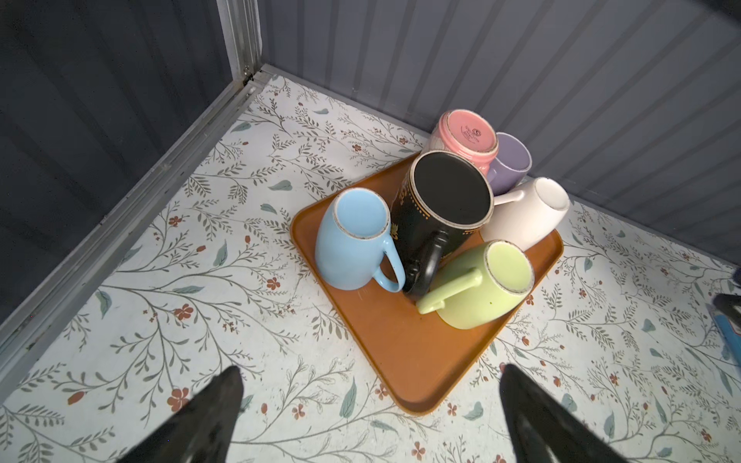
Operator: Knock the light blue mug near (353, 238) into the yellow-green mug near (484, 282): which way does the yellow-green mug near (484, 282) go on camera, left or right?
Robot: right
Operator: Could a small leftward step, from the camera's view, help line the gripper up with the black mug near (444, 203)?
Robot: no
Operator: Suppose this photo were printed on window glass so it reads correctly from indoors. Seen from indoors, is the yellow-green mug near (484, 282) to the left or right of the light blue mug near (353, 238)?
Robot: right
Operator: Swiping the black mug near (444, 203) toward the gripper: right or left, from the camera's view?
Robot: left
